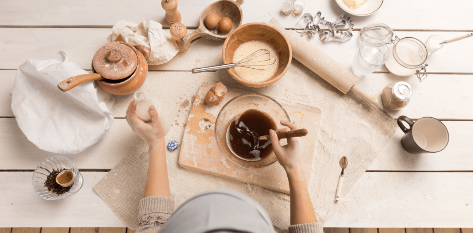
Estimate the distance from the camera to the white cloth near x=59, y=107. I need it in inches. Leave out the unit.
Answer: 33.1
What's the range from the camera to the wooden rolling pin, in inches? Leave out the unit.
Answer: 35.2
What's the depth to the glass mixing bowl near x=238, y=110, in inches? Leave out the unit.
Answer: 33.8
Checking: how far is the burlap placemat from my camera right now, in inches? Leave out the unit.
Answer: 35.2
which one is more distant the spot at x=422, y=14 or the ceramic pot with lid
Answer: spot at x=422, y=14
What's the z-distance of the spot at x=190, y=11 from the camera, in inches? Leave out the unit.
Answer: 38.4
